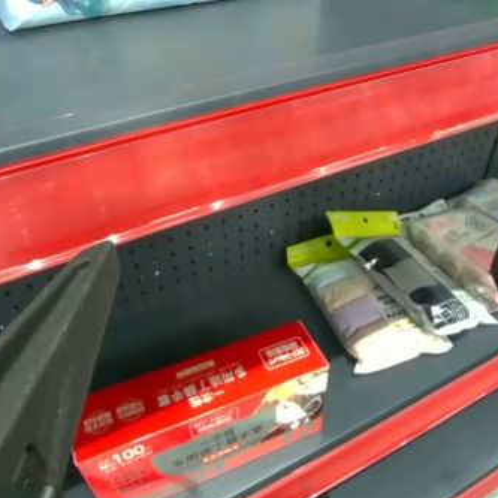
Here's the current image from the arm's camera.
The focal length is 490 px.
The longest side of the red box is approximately 24.3 cm.
